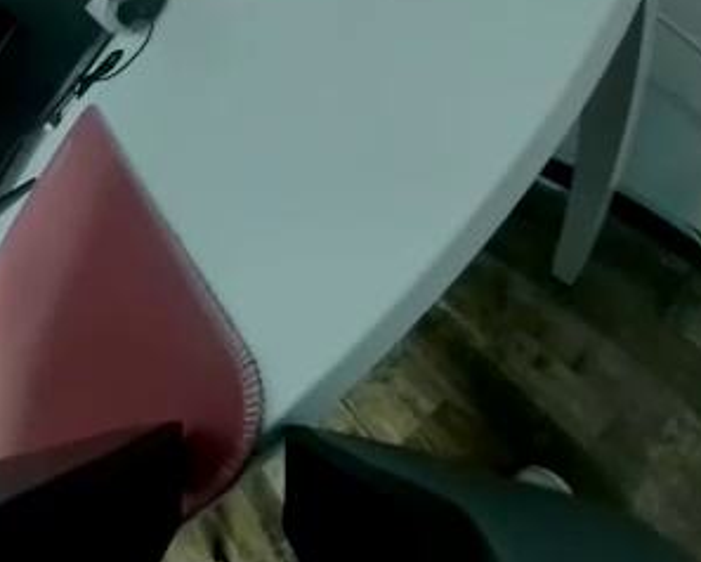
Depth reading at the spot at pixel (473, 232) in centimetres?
10.0 centimeters.

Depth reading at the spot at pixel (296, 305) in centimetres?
10.7 centimeters.

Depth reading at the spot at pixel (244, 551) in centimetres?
82.4 centimeters.

